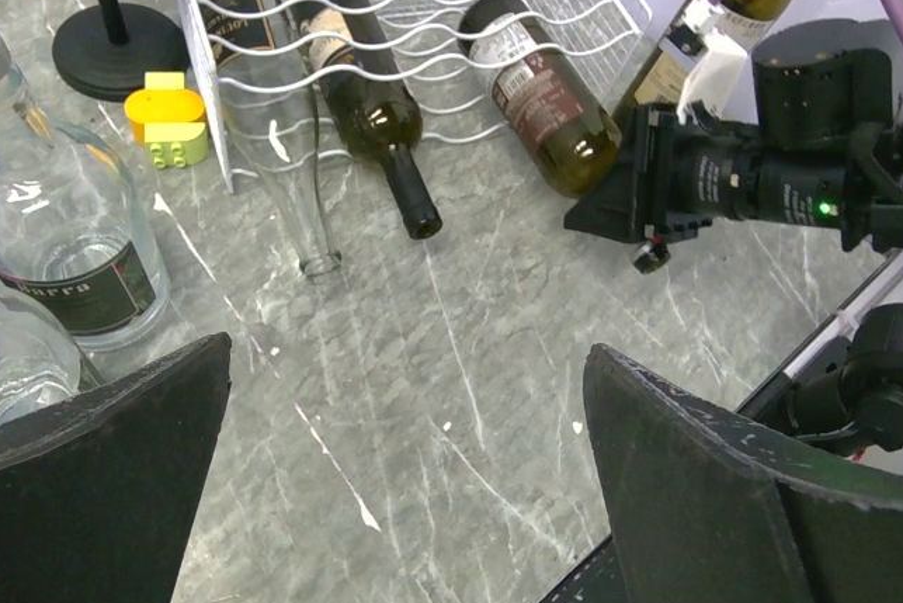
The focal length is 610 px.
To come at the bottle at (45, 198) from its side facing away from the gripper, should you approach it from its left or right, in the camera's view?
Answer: Left.
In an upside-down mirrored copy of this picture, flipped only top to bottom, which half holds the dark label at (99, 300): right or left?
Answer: Left.
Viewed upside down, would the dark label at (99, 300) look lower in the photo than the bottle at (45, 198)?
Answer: No.
